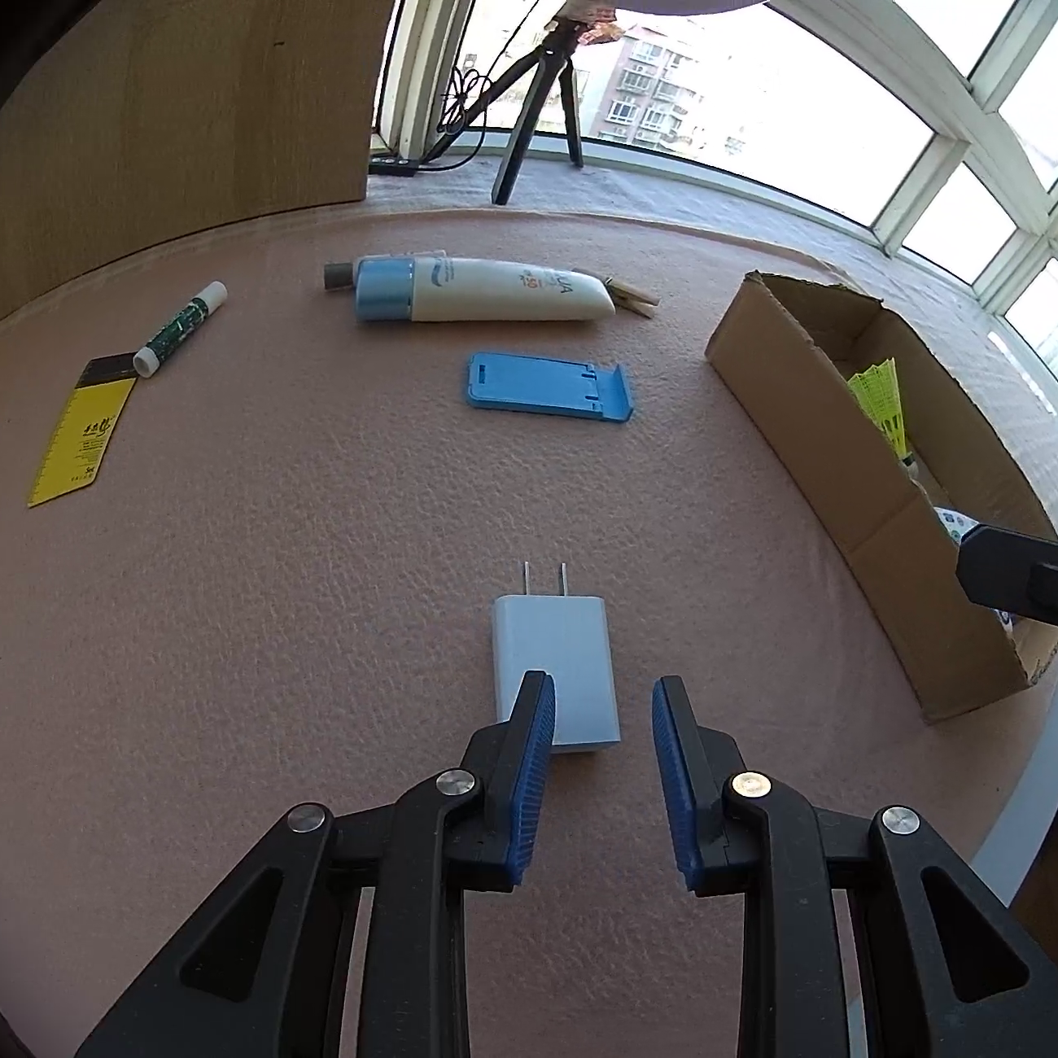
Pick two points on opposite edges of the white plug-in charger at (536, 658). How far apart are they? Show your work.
Actual span: about 3.4 cm
Edges: (494, 663), (608, 650)
Span in the image = sqrt((608 - 494)^2 + (663 - 650)^2) = 115 px
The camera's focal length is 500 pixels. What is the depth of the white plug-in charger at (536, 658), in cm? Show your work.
Distance from the camera = focal length * actual span / span in the image = 500 * 3.4 / 115 = 14.8 cm
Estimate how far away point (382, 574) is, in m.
0.164
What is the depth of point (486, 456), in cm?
20.3
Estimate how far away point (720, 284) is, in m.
0.361
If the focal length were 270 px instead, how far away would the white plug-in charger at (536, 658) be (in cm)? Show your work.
Distance from the camera = focal length * actual span / span in the image = 270 * 3.4 / 115 = 8.0 cm
